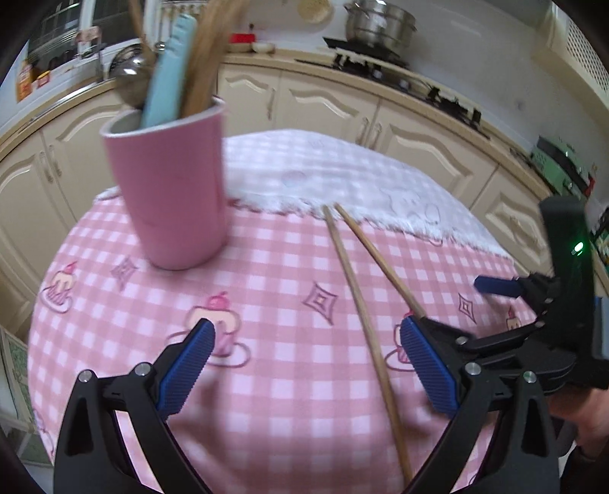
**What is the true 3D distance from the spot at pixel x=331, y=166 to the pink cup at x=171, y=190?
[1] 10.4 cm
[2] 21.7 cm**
2

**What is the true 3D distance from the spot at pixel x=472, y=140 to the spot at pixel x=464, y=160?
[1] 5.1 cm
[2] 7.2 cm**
2

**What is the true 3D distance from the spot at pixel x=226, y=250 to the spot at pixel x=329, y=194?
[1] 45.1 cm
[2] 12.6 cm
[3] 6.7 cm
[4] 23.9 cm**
2

